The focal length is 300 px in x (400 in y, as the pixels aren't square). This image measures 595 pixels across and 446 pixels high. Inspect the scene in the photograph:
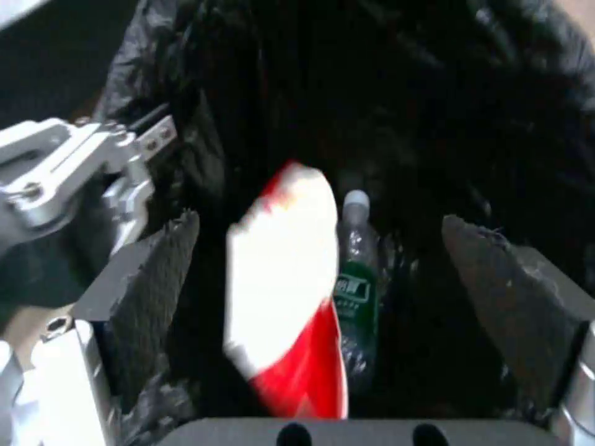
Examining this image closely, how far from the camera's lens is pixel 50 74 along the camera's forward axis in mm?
439

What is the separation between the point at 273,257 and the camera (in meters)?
0.22

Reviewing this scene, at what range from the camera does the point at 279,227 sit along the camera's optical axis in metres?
0.22

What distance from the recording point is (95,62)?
0.48 m

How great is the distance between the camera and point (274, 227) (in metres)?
0.22

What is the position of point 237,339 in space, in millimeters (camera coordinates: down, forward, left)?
(61, 214, 42)

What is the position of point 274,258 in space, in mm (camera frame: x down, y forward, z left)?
(19, 223, 17)

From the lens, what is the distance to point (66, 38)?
428mm

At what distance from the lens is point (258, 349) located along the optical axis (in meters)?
0.21

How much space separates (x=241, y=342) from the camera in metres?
0.21

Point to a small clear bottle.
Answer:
[356,273]
